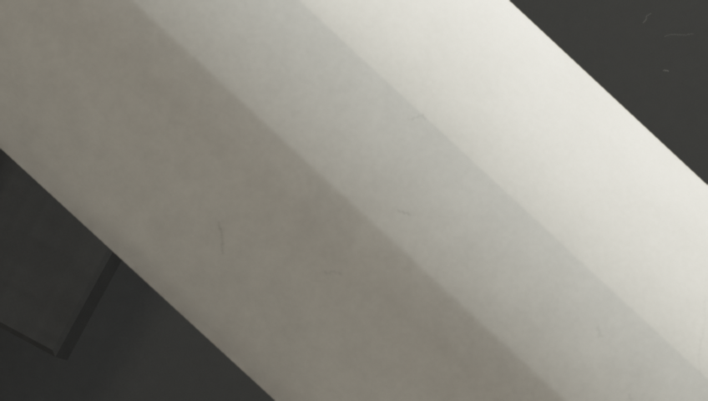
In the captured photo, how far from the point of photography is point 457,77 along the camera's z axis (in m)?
0.30

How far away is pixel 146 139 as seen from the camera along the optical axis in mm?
295

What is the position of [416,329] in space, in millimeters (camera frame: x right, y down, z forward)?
(9, 20, 294)

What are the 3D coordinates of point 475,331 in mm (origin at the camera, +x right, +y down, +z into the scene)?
(18, 20, 292)

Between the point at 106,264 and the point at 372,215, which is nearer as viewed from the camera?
the point at 372,215

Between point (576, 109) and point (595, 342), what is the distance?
38 mm

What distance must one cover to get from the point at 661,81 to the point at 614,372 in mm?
1165

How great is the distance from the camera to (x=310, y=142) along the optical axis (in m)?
0.29

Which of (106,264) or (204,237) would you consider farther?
(106,264)

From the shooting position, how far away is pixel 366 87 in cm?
29.2

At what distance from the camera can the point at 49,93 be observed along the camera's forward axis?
29.9 centimetres

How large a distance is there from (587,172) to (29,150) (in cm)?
8.9

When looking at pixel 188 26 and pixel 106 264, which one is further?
pixel 106 264

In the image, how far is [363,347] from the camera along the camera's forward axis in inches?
11.69

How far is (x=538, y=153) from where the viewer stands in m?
0.30

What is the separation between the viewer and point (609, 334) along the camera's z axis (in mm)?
293

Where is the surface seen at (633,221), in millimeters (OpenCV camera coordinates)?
(43, 3, 299)

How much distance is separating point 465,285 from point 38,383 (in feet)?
3.83

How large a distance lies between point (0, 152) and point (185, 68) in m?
0.51

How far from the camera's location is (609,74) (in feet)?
4.72

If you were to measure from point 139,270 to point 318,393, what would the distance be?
0.126 feet
